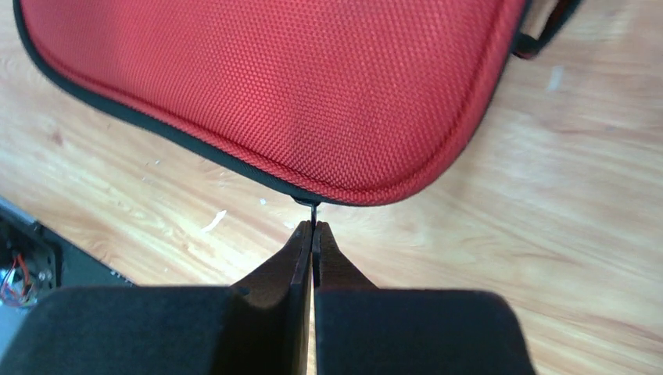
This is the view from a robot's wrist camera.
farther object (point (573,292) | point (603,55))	Point (573,292).
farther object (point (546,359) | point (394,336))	Point (546,359).
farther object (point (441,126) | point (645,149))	Point (645,149).
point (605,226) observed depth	0.162 m.
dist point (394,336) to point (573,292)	0.194 m.
